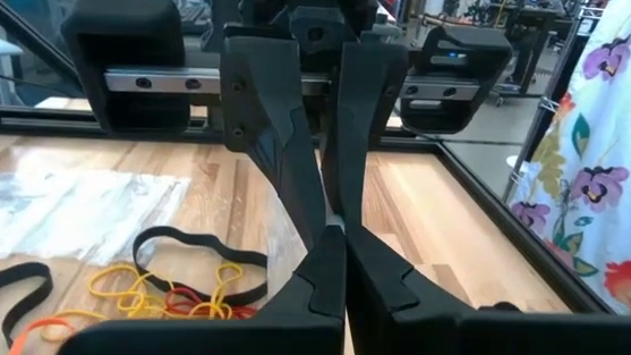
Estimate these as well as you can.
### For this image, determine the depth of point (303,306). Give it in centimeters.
It's roughly 6.0 cm from the lens.

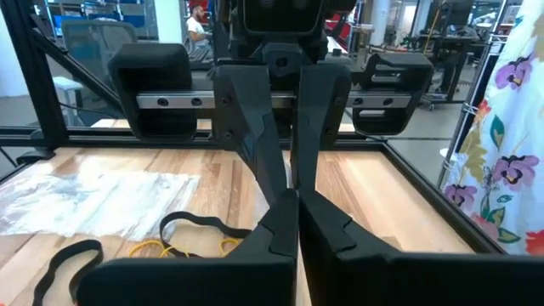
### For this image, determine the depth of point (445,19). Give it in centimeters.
It's roughly 353.4 cm from the lens.

